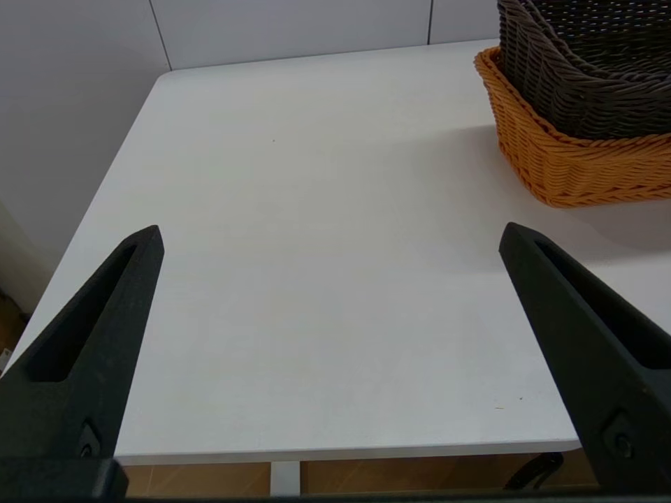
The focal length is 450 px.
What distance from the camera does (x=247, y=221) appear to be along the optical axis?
427 mm

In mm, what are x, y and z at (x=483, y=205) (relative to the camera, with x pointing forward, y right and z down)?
(431, 137, -43)

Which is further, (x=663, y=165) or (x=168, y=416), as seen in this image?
(x=663, y=165)

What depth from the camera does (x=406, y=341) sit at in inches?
13.07

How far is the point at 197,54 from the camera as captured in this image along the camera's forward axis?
663 mm

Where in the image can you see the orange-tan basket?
(606,164)

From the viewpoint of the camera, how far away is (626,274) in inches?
14.52

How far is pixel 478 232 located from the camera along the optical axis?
40.7cm

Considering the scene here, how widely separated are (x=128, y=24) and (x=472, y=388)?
0.651m

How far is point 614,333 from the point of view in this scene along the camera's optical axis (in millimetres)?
88

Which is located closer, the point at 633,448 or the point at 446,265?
the point at 633,448

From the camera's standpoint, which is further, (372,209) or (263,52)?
(263,52)

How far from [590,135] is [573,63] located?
0.196 ft

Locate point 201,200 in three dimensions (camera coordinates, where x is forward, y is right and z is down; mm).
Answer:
(452, -137, -52)

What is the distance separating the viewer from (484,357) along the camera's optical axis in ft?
1.053

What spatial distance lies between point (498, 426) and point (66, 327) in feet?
0.896

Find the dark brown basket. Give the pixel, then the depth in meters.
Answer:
(613,77), 0.334 meters

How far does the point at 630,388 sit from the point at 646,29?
0.557 metres

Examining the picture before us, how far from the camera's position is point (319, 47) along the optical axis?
673mm
